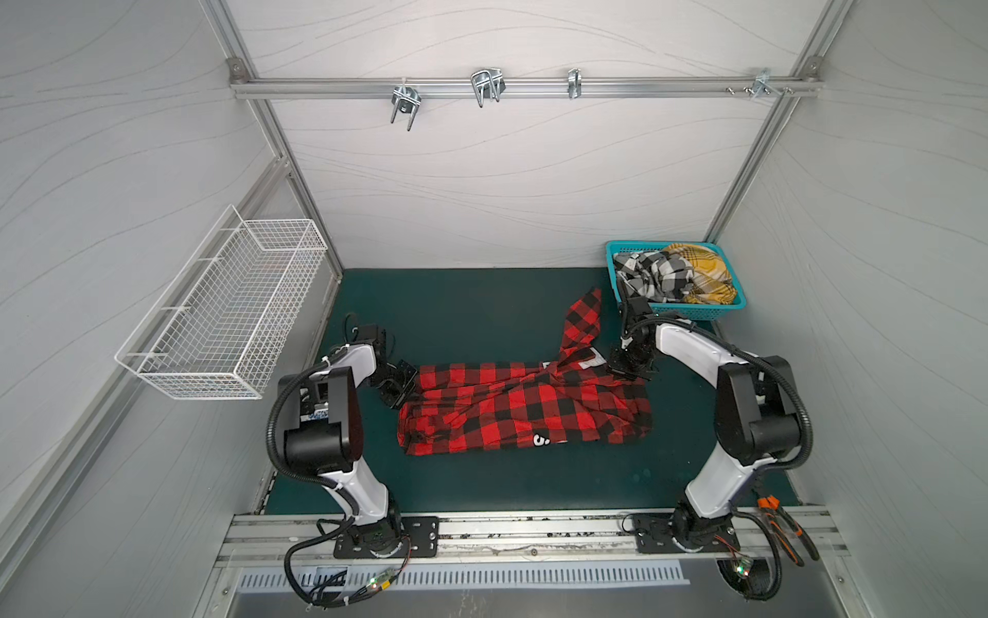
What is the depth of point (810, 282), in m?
0.83
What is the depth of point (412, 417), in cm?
90.3
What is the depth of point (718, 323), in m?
1.17
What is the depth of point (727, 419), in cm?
51.4
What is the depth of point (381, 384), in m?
0.77
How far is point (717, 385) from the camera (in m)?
0.52
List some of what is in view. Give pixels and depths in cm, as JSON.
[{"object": "orange handled pliers", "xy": [764, 499], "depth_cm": 78.6}, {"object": "yellow plaid shirt", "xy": [711, 284], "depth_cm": 106.7}, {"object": "teal plastic basket", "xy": [698, 311], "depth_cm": 105.7}, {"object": "grey black plaid shirt", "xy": [667, 273], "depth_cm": 107.8}]
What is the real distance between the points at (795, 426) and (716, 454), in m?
0.12
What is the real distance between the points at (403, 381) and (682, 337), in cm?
57.6
